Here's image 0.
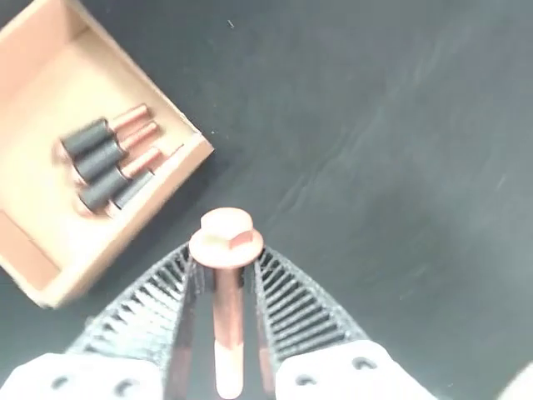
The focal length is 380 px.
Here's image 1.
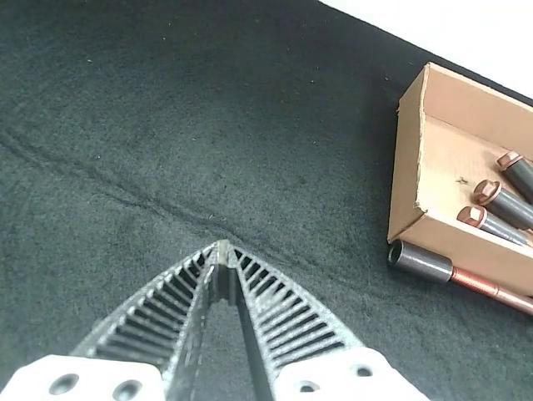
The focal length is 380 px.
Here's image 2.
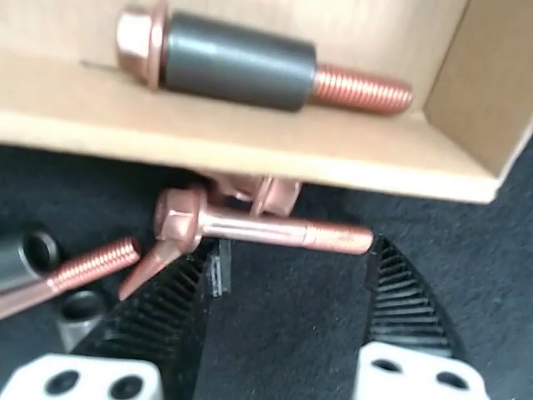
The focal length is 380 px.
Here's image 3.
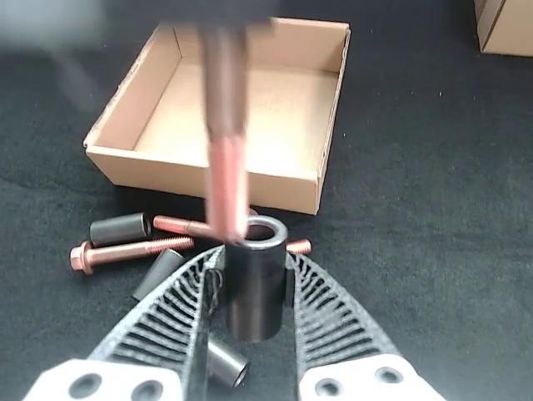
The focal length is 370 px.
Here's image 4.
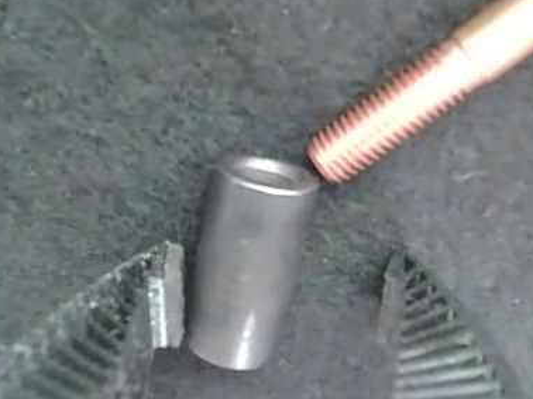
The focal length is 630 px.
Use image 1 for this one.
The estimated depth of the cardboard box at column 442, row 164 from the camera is two hundred seventy-seven millimetres.
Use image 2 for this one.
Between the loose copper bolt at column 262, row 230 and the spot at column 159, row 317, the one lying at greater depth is the loose copper bolt at column 262, row 230.
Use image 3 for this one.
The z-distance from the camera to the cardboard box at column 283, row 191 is two hundred thirty-seven millimetres.
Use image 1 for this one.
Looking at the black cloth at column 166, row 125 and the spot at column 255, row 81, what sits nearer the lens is the black cloth at column 166, row 125.
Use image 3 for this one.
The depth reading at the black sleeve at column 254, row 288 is one hundred seventeen millimetres.
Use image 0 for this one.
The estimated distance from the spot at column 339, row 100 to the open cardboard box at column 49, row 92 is two hundred twenty-one millimetres.
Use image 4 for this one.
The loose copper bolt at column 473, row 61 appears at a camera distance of one hundred four millimetres.
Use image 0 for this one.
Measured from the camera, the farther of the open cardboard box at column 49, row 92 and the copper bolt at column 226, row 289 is the open cardboard box.
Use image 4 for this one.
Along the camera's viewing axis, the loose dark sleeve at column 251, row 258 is one hundred eleven millimetres out.
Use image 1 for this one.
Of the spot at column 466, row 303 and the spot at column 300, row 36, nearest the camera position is the spot at column 466, row 303.
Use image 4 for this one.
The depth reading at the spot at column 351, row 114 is one hundred eleven millimetres.
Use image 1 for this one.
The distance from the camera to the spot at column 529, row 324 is two hundred nineteen millimetres.
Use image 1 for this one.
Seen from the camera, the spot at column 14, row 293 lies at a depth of one hundred sixty-one millimetres.
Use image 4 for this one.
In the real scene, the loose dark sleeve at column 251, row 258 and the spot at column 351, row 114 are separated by thirty millimetres, point to point.
